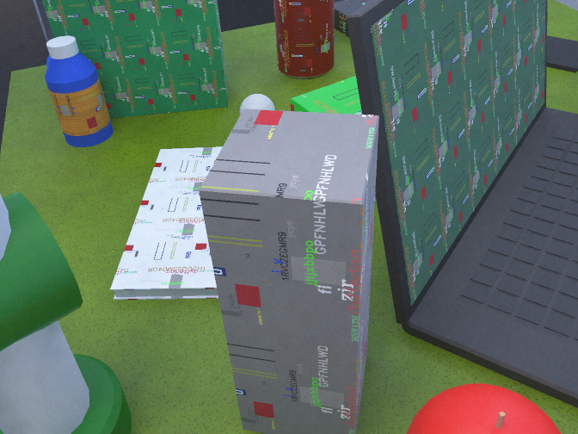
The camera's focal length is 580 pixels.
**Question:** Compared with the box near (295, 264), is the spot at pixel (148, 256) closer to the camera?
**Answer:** No.

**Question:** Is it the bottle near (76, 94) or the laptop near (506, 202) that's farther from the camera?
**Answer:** bottle

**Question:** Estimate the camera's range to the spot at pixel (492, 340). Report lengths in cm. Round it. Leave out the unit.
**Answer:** 39

